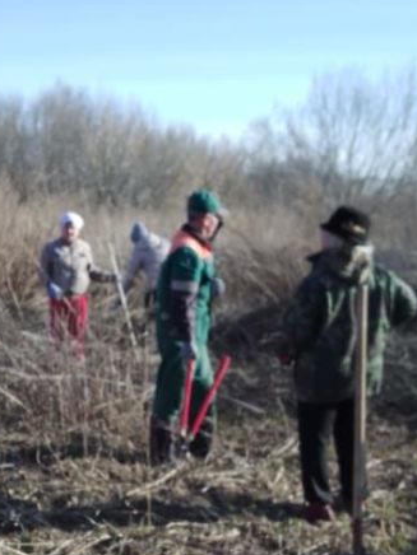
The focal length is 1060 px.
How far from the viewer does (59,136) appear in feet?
116

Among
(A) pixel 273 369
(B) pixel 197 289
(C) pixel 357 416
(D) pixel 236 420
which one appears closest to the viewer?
(C) pixel 357 416

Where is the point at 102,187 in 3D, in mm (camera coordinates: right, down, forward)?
(-2550, -2148, 25761)

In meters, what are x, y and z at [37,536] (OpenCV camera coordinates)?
(-0.90, 1.37, 5.45)

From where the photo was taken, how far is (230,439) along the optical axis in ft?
24.9

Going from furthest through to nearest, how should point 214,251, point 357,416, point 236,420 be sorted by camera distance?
point 214,251
point 236,420
point 357,416

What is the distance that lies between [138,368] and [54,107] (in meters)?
30.9

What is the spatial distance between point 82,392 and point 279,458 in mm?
1414

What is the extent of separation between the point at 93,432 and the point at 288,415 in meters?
2.07

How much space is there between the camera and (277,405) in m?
8.59

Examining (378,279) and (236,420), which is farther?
(236,420)

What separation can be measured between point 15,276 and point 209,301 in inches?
251

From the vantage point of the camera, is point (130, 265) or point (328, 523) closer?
point (328, 523)

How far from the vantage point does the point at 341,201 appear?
91.1 ft

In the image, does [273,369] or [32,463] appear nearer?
[32,463]

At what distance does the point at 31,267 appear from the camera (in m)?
12.7

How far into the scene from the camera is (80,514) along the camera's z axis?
5773 millimetres

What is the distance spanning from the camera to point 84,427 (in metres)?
6.61

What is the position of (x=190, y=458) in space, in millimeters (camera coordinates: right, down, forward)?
(-111, 1165, 6763)

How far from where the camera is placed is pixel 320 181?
33.3m

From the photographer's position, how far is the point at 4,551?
202 inches

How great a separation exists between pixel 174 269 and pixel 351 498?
1682 millimetres

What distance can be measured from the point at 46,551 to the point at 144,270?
4853 millimetres
